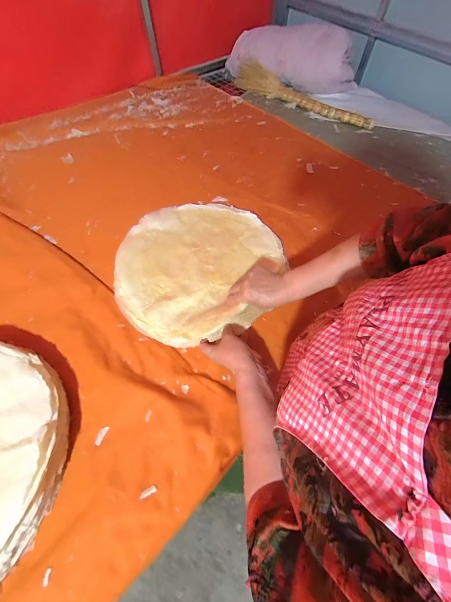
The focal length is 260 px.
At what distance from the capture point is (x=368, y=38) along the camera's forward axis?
96.8 cm

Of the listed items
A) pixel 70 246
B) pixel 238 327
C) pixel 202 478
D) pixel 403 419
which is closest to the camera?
pixel 403 419

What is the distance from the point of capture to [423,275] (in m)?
0.23

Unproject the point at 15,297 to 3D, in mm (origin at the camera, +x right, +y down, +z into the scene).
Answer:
(-438, -10, 582)

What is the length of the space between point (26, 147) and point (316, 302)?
1056 millimetres

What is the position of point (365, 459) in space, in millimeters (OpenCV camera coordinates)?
(104, 116, 194)

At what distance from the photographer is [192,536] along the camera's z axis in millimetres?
1059

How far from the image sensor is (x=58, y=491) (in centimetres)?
43.6

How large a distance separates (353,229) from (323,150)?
370 millimetres

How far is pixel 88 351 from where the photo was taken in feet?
1.75

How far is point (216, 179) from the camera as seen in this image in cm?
81.7

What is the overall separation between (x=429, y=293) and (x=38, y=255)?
2.441 ft

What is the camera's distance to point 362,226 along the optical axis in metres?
0.71

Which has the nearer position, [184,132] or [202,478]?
[202,478]

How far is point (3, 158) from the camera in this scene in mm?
824

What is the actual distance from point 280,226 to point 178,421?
51.7cm

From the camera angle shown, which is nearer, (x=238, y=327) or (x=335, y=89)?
(x=238, y=327)

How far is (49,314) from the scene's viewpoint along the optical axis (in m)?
0.57

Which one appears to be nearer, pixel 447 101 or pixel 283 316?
pixel 283 316

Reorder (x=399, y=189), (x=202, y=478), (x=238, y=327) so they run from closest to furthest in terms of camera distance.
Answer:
(x=202, y=478)
(x=238, y=327)
(x=399, y=189)

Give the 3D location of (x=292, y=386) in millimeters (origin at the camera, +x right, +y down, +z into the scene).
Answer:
(85, 103, 323)

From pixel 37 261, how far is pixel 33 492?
1.486 feet

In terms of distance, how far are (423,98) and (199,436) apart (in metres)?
1.54
